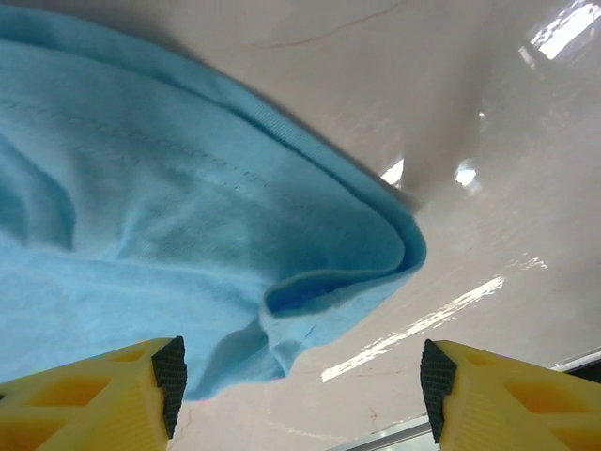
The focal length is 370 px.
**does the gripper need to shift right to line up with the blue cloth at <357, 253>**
Yep

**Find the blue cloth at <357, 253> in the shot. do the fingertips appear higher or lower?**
Lower

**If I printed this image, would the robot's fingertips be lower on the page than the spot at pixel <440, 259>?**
Yep

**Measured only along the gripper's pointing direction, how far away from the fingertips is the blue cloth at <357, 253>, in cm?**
3.8 centimeters

